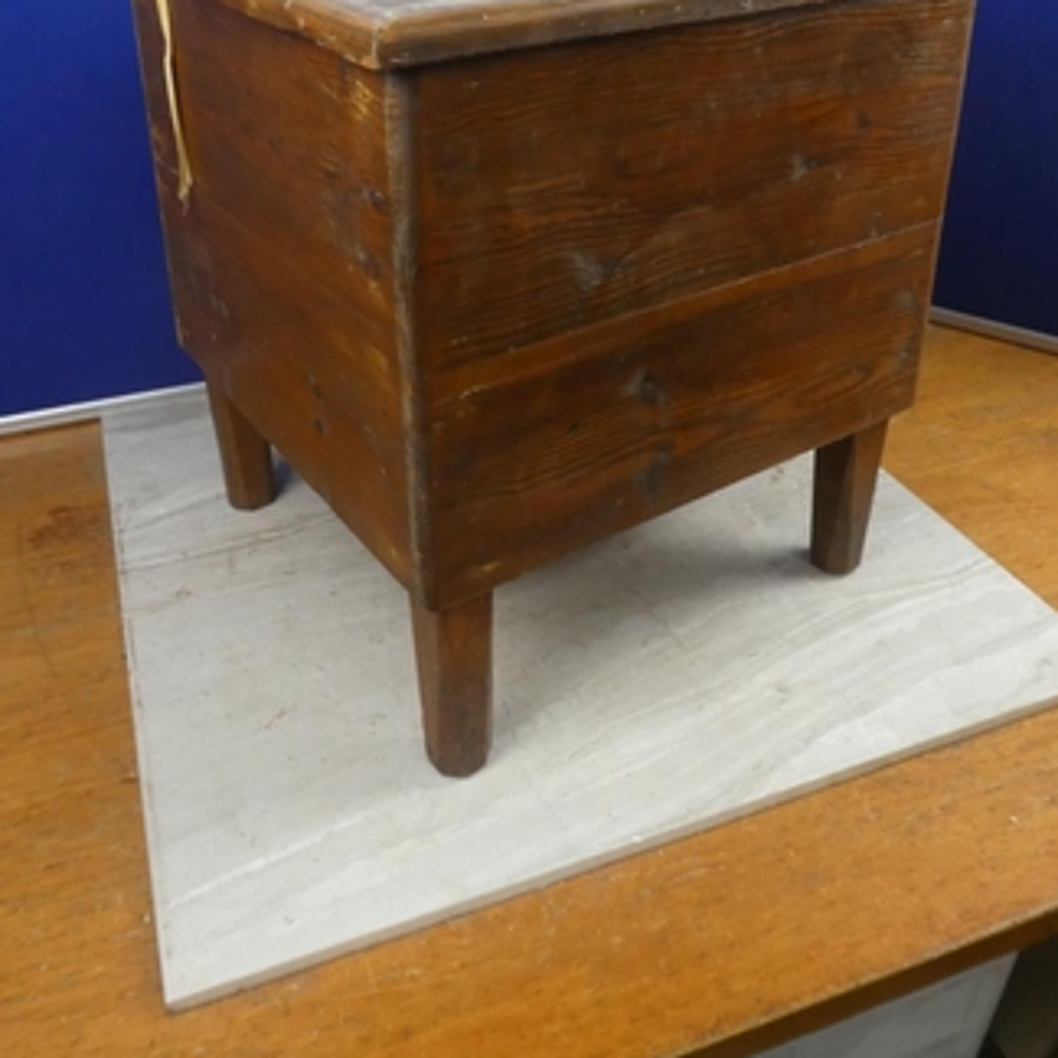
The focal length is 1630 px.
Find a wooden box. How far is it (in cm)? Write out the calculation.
Location: (550, 217)
Edges: (171, 262), (948, 164)
Size in pixels = √((948 - 171)² + (262 - 164)²) = 783 px
Actual size ≈ 44.7 cm
Depth = focal length · actual size / size in pixels = 1630 · 44.7 / 783 = 93.1 cm
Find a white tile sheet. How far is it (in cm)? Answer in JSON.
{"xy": [576, 700], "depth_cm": 105.0}
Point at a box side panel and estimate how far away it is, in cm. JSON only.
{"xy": [282, 246], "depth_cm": 95.9}
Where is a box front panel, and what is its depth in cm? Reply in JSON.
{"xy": [674, 262], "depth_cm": 93.1}
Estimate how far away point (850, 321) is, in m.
1.042
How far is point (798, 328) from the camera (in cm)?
101.5
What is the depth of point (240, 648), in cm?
108.6
